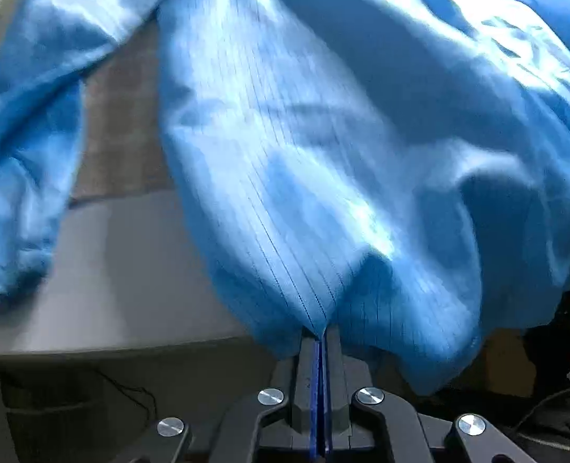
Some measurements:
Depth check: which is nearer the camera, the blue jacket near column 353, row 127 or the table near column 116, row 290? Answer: The table
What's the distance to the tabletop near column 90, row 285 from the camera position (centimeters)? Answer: Roughly 13.3 centimetres
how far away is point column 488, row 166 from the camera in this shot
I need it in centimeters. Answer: Roughly 14.5 centimetres
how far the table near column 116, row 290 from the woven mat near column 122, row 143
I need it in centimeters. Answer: Roughly 8.0 centimetres
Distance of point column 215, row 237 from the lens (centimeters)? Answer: Roughly 11.4 centimetres
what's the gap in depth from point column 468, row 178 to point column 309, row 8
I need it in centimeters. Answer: Roughly 4.9 centimetres
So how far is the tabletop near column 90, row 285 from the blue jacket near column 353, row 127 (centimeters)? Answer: Roughly 15.6 centimetres
